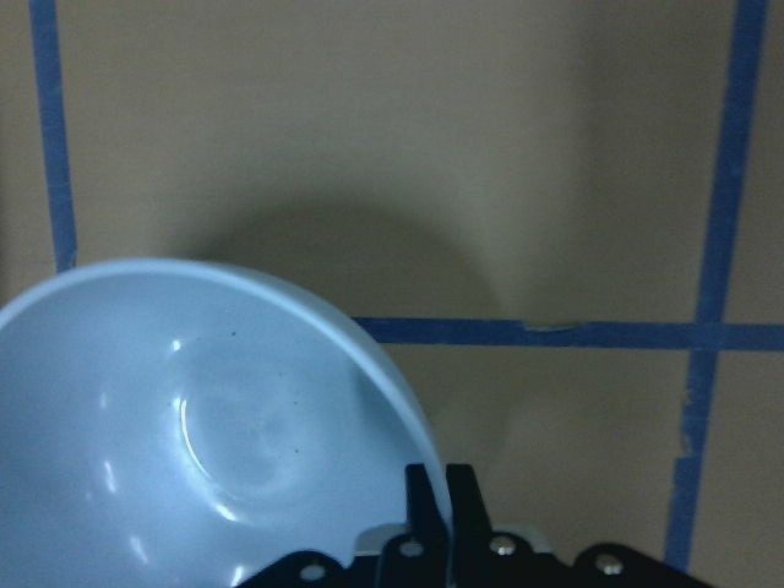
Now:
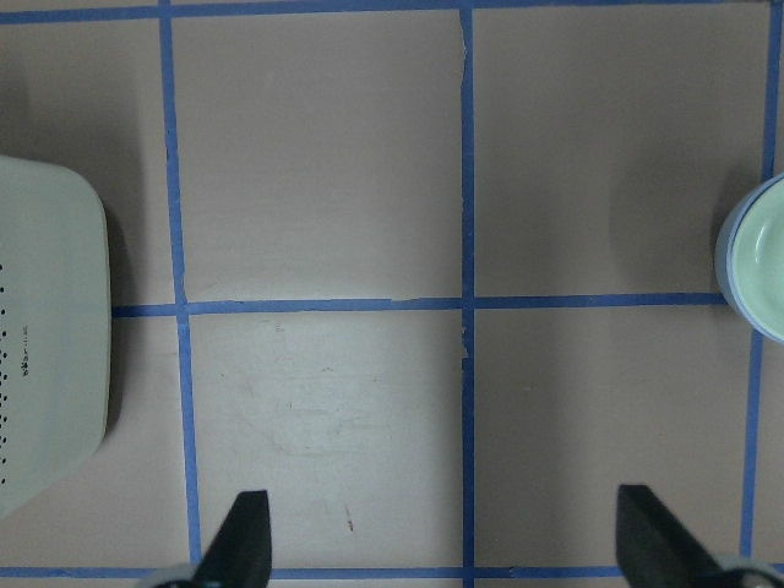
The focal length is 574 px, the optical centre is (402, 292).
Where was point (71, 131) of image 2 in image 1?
out of view
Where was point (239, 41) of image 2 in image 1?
out of view
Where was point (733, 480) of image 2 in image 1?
out of view
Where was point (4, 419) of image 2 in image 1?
out of view
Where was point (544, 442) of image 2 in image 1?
out of view
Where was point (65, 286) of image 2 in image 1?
out of view
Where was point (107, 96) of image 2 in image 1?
out of view
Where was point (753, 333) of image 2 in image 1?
out of view
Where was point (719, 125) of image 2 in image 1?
out of view
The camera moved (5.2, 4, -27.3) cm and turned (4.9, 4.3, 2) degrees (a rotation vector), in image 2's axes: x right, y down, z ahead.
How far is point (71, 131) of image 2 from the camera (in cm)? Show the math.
In image 1: out of view, so can't triangulate
Depth ≈ 46.3 cm
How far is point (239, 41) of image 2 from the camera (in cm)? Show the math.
In image 1: out of view, so can't triangulate
Depth ≈ 45.0 cm
